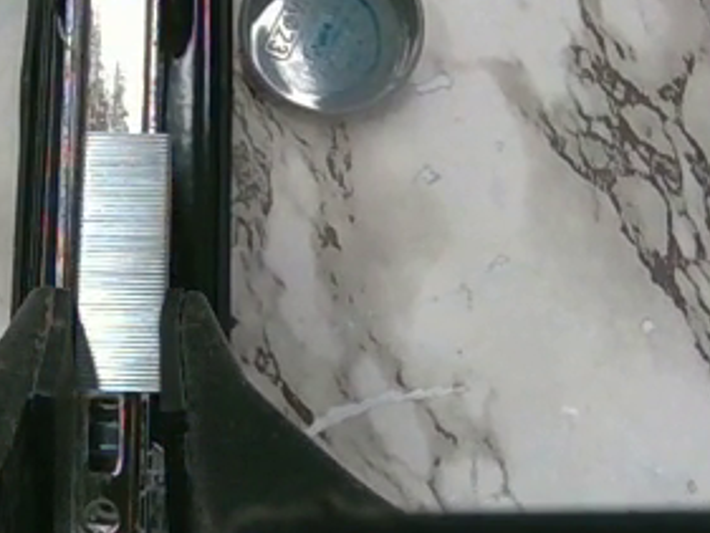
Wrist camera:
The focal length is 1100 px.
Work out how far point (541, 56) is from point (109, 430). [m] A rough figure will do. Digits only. 0.11
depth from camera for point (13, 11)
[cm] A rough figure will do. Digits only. 20
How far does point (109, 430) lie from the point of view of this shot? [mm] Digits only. 156
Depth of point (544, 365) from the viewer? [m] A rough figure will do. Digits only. 0.21
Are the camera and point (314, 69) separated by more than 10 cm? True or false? True.
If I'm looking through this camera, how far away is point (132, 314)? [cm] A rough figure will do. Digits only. 15
